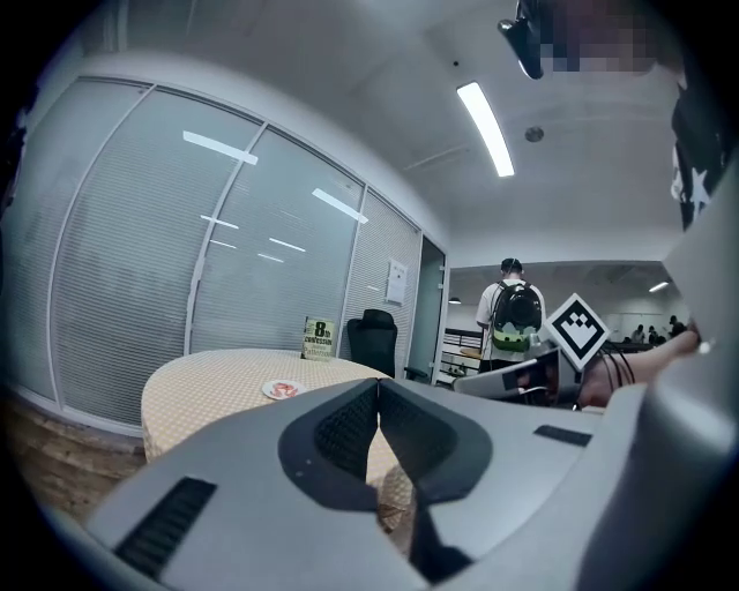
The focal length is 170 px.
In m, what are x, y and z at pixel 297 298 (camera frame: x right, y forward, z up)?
(-0.531, 1.200, -0.022)

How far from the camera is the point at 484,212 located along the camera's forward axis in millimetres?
2697

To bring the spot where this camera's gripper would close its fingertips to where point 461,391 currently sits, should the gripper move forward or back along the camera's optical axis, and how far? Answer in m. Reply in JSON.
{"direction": "forward", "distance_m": 0.071}

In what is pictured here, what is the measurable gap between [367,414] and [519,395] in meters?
0.176

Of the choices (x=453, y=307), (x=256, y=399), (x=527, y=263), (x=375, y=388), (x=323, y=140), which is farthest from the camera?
(x=453, y=307)

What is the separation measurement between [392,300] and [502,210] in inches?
104.75

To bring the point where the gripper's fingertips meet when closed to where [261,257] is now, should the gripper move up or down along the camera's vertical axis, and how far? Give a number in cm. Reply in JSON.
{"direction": "up", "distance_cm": 29.9}

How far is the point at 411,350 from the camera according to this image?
280.3 cm

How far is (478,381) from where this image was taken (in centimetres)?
16.9

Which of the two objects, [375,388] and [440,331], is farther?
[440,331]

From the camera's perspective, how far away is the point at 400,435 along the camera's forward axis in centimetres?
8.1

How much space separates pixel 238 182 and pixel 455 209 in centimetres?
342.3

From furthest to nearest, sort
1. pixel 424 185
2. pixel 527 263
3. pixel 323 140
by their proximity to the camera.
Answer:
pixel 424 185, pixel 527 263, pixel 323 140

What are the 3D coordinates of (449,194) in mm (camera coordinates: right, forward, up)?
(1383, 2672, 1781)

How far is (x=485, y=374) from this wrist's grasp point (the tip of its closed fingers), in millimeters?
140

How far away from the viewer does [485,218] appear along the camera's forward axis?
8.759 ft

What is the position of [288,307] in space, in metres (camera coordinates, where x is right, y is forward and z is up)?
(-0.580, 1.151, -0.086)

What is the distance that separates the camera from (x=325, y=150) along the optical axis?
126.0 centimetres

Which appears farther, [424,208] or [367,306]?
[424,208]

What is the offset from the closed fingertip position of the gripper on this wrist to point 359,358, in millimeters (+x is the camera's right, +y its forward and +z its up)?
(-103, 1295, -474)

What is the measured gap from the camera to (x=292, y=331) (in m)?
1.171

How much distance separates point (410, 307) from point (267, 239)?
68.19 inches

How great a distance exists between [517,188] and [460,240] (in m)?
1.347

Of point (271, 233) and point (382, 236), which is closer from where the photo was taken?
point (271, 233)

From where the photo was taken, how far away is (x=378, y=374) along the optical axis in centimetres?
87.7

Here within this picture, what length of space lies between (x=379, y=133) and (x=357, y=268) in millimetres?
1809

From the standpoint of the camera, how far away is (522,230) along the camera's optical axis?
2.193 m
